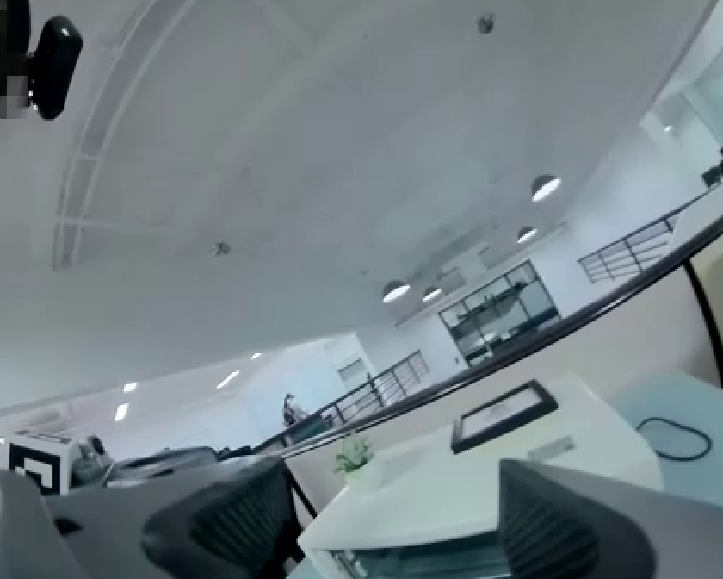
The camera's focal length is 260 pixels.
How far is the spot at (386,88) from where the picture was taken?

About 2.449 m from the camera.

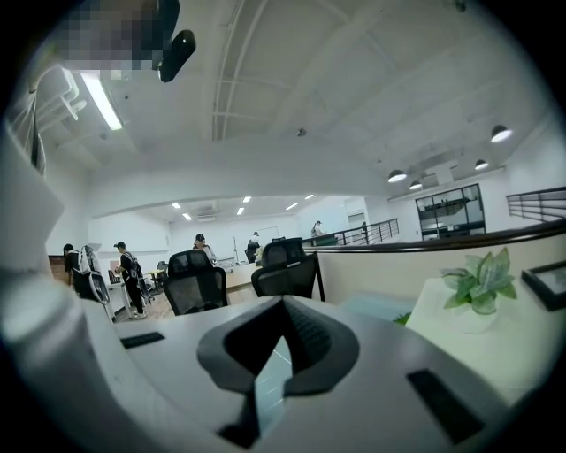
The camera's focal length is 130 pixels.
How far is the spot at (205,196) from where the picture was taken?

About 2.249 m from the camera.

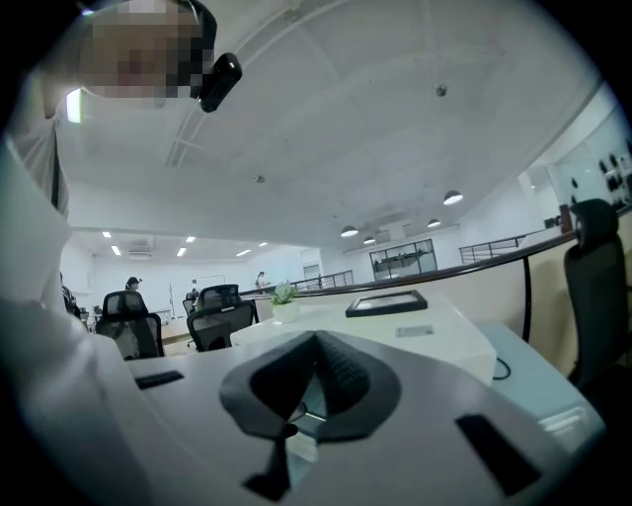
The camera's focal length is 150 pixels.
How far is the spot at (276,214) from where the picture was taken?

About 3.738 m from the camera.

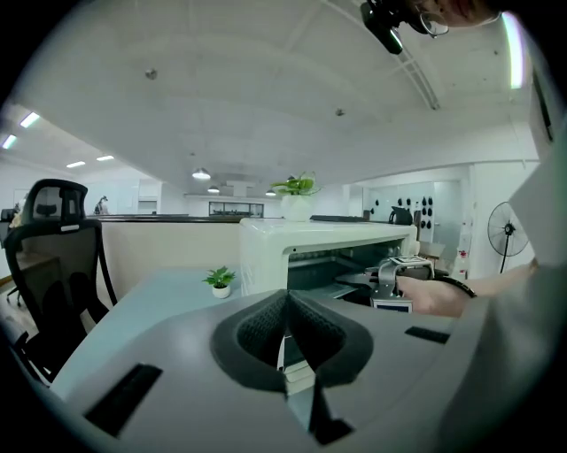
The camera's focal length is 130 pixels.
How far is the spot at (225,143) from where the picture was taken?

About 3.691 m from the camera.

